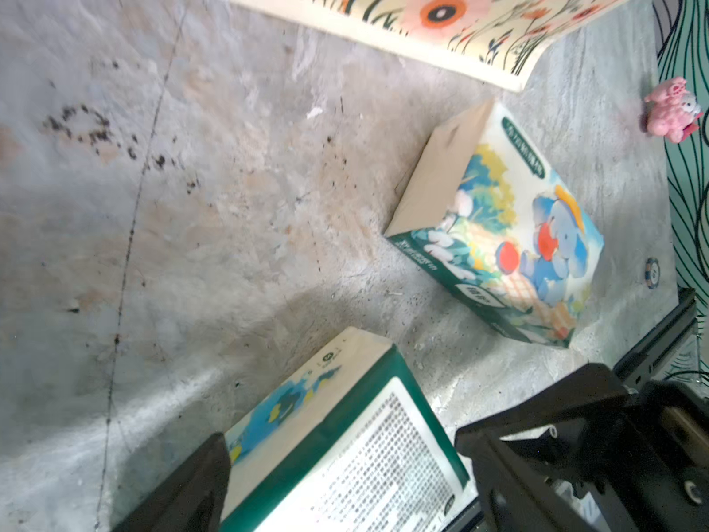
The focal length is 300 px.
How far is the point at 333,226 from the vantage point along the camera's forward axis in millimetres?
182

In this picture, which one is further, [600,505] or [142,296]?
[600,505]

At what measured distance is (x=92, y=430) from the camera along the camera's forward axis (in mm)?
127

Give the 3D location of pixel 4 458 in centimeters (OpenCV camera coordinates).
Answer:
(-13.8, 7.1, 11.4)

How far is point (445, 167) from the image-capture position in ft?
0.589

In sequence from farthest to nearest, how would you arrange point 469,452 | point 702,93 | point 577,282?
point 702,93
point 577,282
point 469,452

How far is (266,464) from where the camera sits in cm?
12.1

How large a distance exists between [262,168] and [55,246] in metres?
0.094

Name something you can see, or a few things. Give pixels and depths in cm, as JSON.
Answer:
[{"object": "pink toy", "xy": [669, 112], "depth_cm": 37.3}, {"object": "dark green-and-white tissue pack", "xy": [346, 442], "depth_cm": 12.6}, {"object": "elephant-print pack", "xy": [498, 230], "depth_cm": 17.0}]

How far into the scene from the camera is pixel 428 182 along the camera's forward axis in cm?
18.6

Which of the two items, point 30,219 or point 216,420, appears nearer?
point 30,219

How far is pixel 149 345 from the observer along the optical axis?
13.7 centimetres

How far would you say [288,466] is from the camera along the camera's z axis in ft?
0.388

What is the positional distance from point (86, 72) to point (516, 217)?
222 millimetres

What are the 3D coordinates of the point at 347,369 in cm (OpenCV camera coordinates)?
(-0.4, 4.7, 14.3)

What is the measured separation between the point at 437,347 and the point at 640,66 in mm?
463

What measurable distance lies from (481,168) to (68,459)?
233 millimetres

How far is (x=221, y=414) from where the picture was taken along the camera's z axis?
5.95 inches
